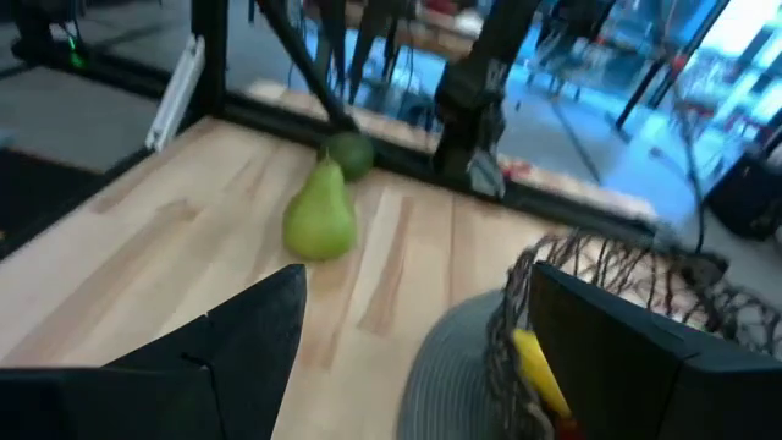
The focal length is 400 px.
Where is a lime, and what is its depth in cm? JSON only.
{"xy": [351, 155], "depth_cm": 50.2}
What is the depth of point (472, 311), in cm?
40.4
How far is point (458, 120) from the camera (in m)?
0.53
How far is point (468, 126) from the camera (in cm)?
53.1
